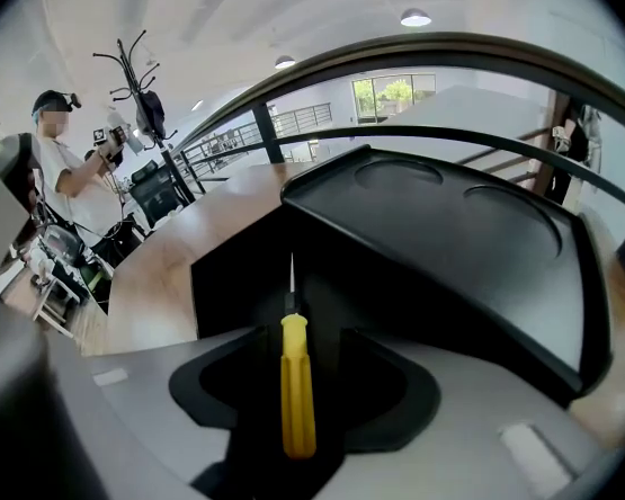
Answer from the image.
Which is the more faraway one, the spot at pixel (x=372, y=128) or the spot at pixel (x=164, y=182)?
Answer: When the spot at pixel (x=372, y=128) and the spot at pixel (x=164, y=182) are compared by camera distance, the farther is the spot at pixel (x=164, y=182).
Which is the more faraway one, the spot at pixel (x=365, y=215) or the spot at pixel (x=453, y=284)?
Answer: When the spot at pixel (x=365, y=215) and the spot at pixel (x=453, y=284) are compared by camera distance, the farther is the spot at pixel (x=365, y=215).
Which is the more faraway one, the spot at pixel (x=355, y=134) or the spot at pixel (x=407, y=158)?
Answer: When the spot at pixel (x=355, y=134) and the spot at pixel (x=407, y=158) are compared by camera distance, the farther is the spot at pixel (x=355, y=134).
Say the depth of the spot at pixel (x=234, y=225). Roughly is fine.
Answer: The distance between the lens and the spot at pixel (x=234, y=225) is 12 inches.
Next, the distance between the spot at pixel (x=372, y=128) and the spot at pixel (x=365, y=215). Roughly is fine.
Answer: The distance from the spot at pixel (x=372, y=128) to the spot at pixel (x=365, y=215) is 17 inches.
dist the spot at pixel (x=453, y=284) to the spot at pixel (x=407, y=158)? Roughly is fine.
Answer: The estimated distance from the spot at pixel (x=407, y=158) to the spot at pixel (x=453, y=284) is 7 inches.
